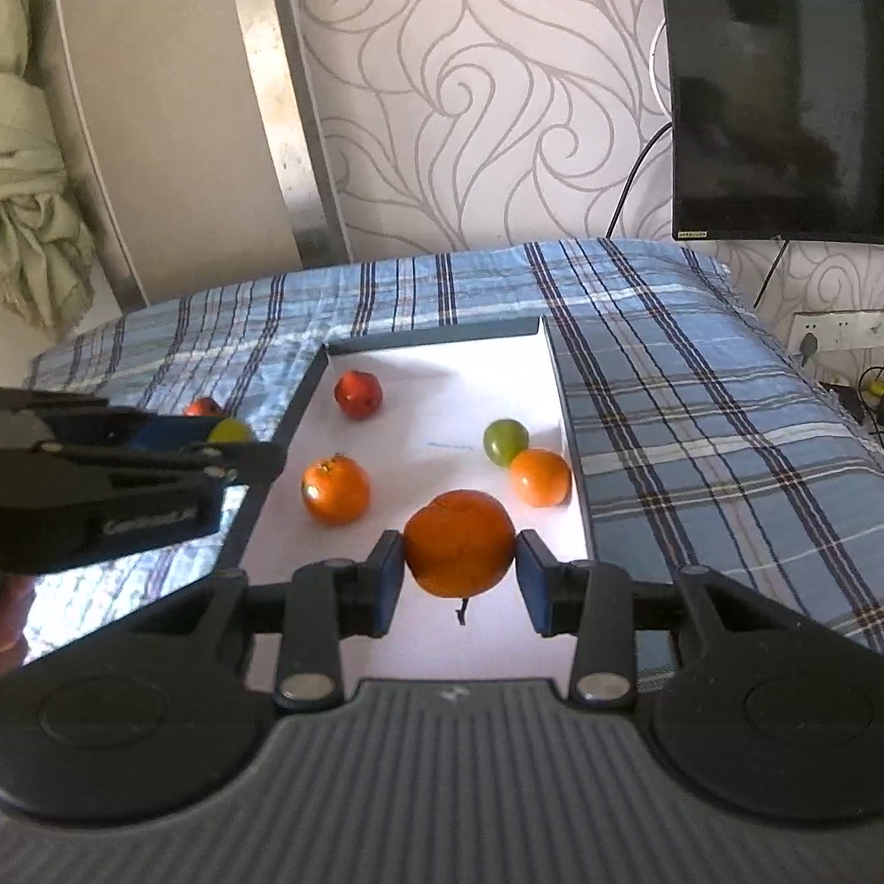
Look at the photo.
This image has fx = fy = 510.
Find the depth of the red fruit at pixel <359, 395>.
It's roughly 13.7 inches from the lens.
From this photo, how wide is the red fruit at pixel <359, 395>?
About 1.3 inches, judging by the image.
Could you figure out which of the tray at pixel <449, 366> and the orange at pixel <460, 542> is farther away?
The tray is further away.
Looking at this photo, what's the depth of the small green fruit at pixel <503, 441>?
About 11.3 inches from the camera.
